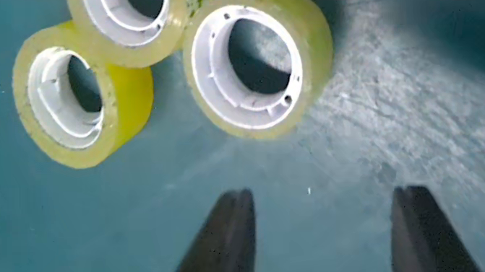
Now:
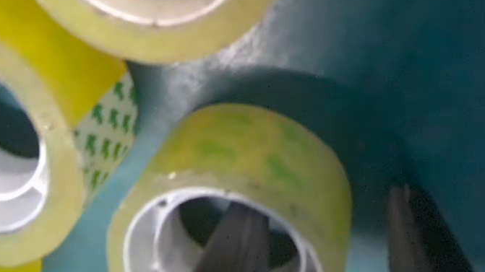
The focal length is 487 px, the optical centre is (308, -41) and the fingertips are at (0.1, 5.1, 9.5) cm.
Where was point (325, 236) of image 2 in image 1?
[309, 53]
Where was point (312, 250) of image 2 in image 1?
[300, 61]
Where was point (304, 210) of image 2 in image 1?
[300, 29]
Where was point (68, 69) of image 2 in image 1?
out of view
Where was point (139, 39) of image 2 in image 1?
out of view
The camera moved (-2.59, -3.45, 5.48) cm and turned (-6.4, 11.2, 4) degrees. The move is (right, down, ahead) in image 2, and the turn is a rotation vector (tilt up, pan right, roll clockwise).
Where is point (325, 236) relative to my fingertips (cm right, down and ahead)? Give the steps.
Match in image 1: (309, 53)
Lens distortion: small
Corrected for the turn = (309, 53) rotated by (6.4, -11.2, -4) degrees = (218, 2)
Disparity in y = 2 - 236 = -234 px
Pixels from centre = 2 - (-41) = 43 px
Depth = (focal length * move down - pixels from centre * move ahead) / disparity = (487 * (-3.45) - 43 * 5.48) / (-234) = (-1680.15 - 235.64) / (-234) = -1915.79 / (-234) = 8.2 cm
Right of the camera ~ 0.3 cm
Down from the camera ~ 4.4 cm
From the fingertips = (right, down, depth) - fingertips = (0.3, 4.4, 8.2) - (0.1, 5.1, 9.5) = (0.2, -0.7, -1.3) cm
If I closed now, would that point be between the fingertips? maybe
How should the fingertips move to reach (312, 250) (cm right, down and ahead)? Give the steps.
Match in image 1: (300, 61)
Lens distortion: small
Corrected for the turn = (300, 61) rotated by (6.4, -11.2, -4) degrees = (210, 10)
Disparity in y = 10 - 250 = -240 px
Pixels from centre = 10 - (-41) = 51 px
Depth = (focal length * move down - pixels from centre * move ahead) / disparity = (487 * (-3.45) - 51 * 5.48) / (-240) = (-1680.15 - 279.48) / (-240) = -1959.63 / (-240) = 8.2 cm
Right of the camera ~ 0.1 cm
Down from the camera ~ 4.6 cm
From the fingertips = (right, down, depth) - fingertips = (0.1, 4.6, 8.2) - (0.1, 5.1, 9.5) = (0.0, -0.5, -1.3) cm
If I closed now, would that point be between the fingertips? maybe
